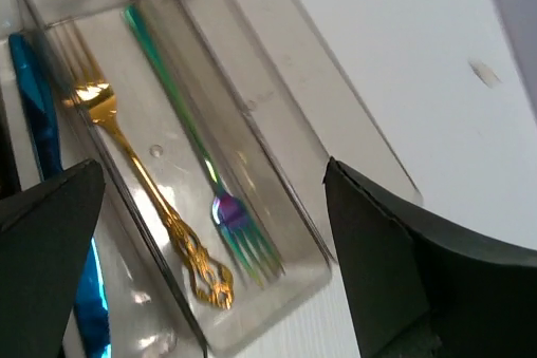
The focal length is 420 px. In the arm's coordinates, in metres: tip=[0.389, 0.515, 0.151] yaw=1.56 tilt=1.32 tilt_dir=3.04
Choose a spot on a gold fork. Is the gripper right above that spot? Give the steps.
Gold fork: pixel (146, 181)
Spot straight below the gripper: (150, 226)
Gap right in the image ≈ -0.005 m
Gap up in the image ≈ 0.027 m
Image right, in the arm's axes = (cos(yaw), sin(yaw)) = (cos(1.56), sin(1.56)) = (0.011, 1.000)
Image up, in the arm's axes = (-sin(yaw), cos(yaw)) = (-1.000, 0.011)
Move = gap right × image right + gap up × image up = -0.005 × (0.011, 1.000) + 0.027 × (-1.000, 0.011) = (-0.027, -0.005) m
Target = tip + move = (0.389, 0.515) + (-0.027, -0.005) = (0.362, 0.510) m
Distance to move = √((-0.027)² + (-0.005)²) = 0.027 m
Lined up (within 0.02 m)? 0.027 ≥ 0.02, so no
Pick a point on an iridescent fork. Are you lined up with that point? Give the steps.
Iridescent fork: pixel (199, 144)
Spot straight below the gripper: (150, 226)
Gap right in the image ≈ 0.029 m
Gap up in the image ≈ 0.058 m
Image right, in the arm's axes = (cos(yaw), sin(yaw)) = (cos(1.56), sin(1.56)) = (0.011, 1.000)
Image up, in the arm's axes = (-sin(yaw), cos(yaw)) = (-1.000, 0.011)
Move = gap right × image right + gap up × image up = 0.029 × (0.011, 1.000) + 0.058 × (-1.000, 0.011) = (-0.058, 0.030) m
Target = tip + move = (0.389, 0.515) + (-0.058, 0.030) = (0.331, 0.545) m
Distance to move = √((-0.058)² + 0.030²) = 0.065 m
Lined up (within 0.02 m)? 0.065 ≥ 0.02, so no
